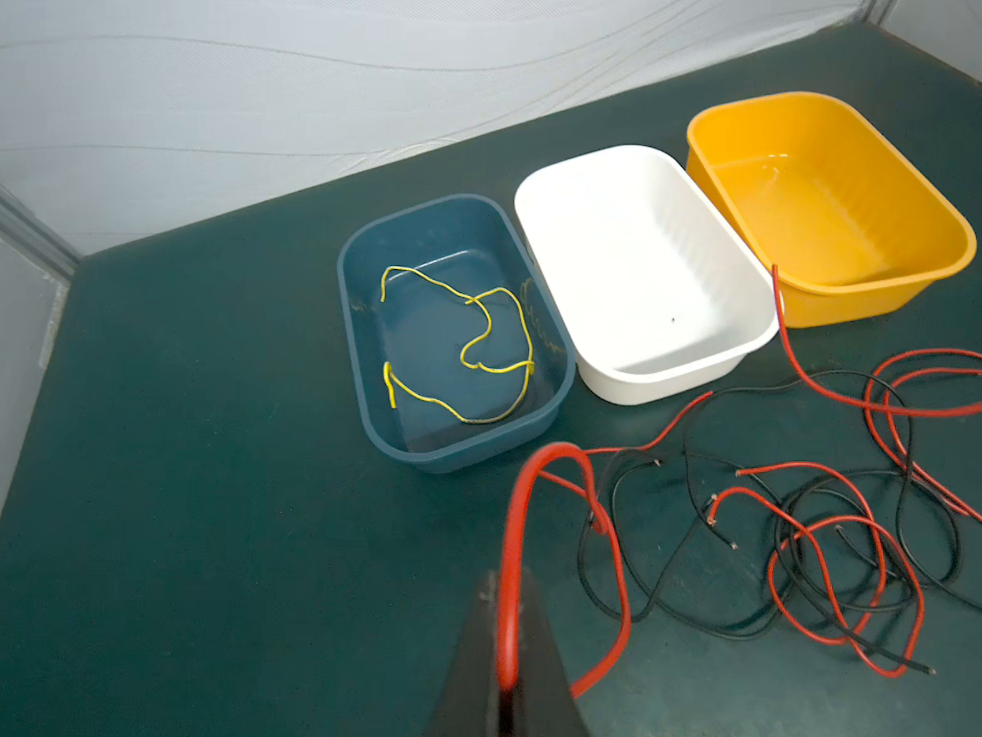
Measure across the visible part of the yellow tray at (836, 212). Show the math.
Physical span ≈ 24.5 cm
Edge pixels: (762, 97), (899, 307)
Apparent span = sqrt((899 - 762)^2 + (307 - 97)^2) = 251 px
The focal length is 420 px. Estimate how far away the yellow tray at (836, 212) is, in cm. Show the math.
Depth = focal length * physical span / apparent span = 420 * 24.5 / 251 = 41.0 cm
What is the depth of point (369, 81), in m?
0.511
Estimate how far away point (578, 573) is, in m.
0.300
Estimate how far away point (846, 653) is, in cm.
26.0
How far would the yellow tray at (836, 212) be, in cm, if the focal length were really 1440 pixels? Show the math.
Depth = focal length * physical span / apparent span = 1440 * 24.5 / 251 = 140.6 cm
